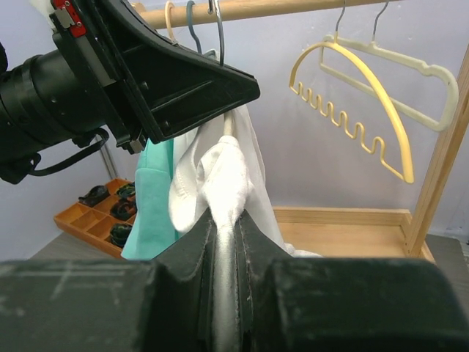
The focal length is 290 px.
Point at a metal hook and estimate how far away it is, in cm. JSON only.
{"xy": [378, 16], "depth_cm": 56.2}
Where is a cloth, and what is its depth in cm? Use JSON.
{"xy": [154, 234], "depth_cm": 38.5}
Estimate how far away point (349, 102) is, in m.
0.68
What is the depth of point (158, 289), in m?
0.04
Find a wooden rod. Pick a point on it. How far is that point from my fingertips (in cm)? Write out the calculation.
Where the fingertips would meet: at (226, 213), depth ~ 14.9 cm
Wooden rod: at (450, 139), depth ~ 48.3 cm
Ahead = object depth - fingertip depth = 48.3 - 14.9 = 33.4 cm
Right of the fingertips ~ 37.5 cm
Down from the fingertips ~ -8.5 cm
Straight-line distance = sqrt(ahead**2 + right**2 + down**2) = sqrt(33.4**2 + 37.5**2 + (-8.5)**2) = 50.9 cm
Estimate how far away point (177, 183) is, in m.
0.22
